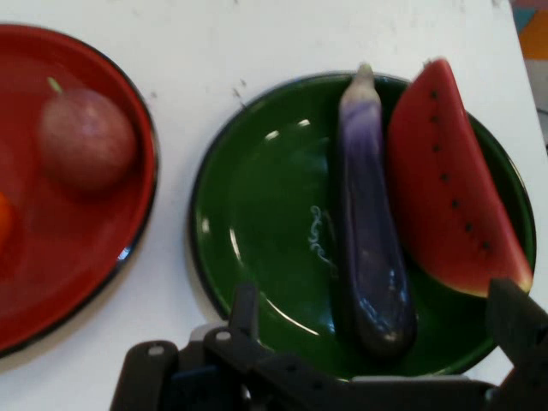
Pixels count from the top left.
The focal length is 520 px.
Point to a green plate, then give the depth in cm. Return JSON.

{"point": [257, 257], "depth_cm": 34.6}

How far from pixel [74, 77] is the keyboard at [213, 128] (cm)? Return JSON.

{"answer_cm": null}

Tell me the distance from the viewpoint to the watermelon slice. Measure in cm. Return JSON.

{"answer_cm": 30.2}

